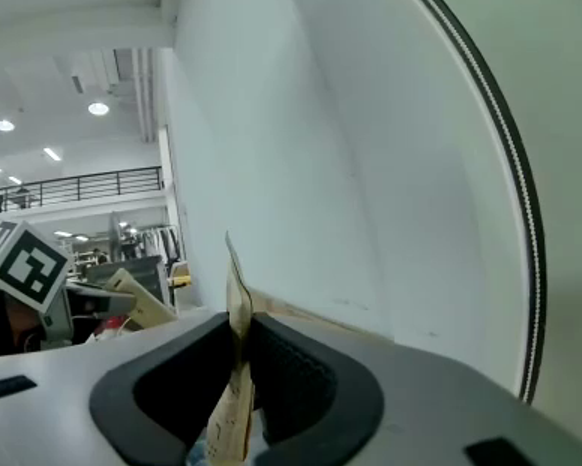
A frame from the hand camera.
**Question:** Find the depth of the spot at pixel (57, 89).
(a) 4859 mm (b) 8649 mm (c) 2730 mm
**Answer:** c

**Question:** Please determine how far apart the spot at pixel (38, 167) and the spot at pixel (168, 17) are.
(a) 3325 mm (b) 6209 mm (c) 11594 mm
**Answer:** b

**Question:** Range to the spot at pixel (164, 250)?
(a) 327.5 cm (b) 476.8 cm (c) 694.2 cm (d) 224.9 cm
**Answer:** b

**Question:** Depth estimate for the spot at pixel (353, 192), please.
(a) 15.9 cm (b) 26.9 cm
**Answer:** b

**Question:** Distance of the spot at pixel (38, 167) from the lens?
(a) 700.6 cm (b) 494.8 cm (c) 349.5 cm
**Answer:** c

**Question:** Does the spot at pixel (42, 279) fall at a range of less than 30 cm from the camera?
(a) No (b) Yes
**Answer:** b

